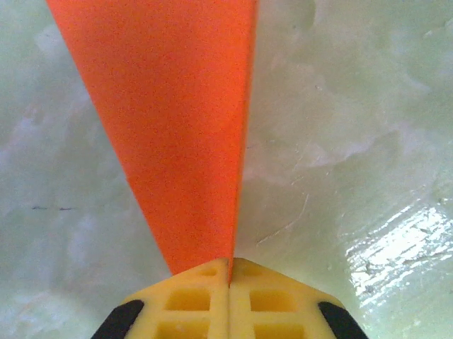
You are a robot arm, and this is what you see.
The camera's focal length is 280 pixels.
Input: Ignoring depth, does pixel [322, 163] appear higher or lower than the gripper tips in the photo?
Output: higher
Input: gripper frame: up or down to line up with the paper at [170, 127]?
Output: up
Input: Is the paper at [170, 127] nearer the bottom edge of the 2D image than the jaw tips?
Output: no
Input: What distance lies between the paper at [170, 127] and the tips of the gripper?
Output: 51 mm
